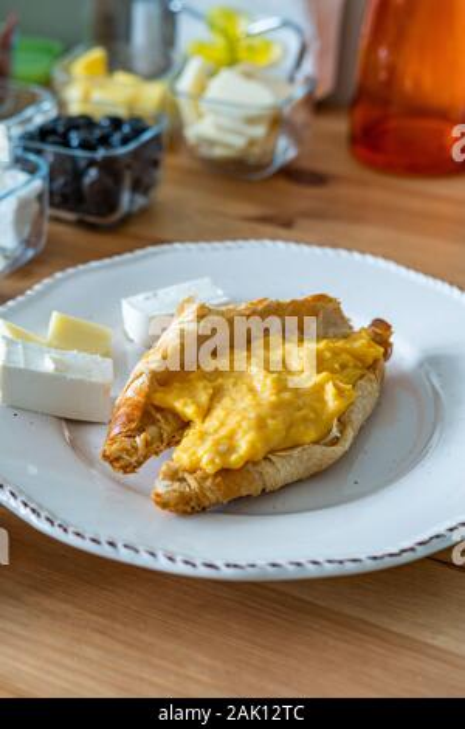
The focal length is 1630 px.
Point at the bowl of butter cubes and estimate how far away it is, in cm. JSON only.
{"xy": [244, 95], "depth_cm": 104.9}
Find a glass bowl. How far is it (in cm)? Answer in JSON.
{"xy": [103, 177], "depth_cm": 98.1}
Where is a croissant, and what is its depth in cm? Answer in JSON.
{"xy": [171, 428], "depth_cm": 75.3}
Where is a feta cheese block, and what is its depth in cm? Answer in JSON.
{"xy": [163, 307], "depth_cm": 85.1}
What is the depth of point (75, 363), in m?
0.793
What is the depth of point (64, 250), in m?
0.991
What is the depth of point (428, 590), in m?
0.723
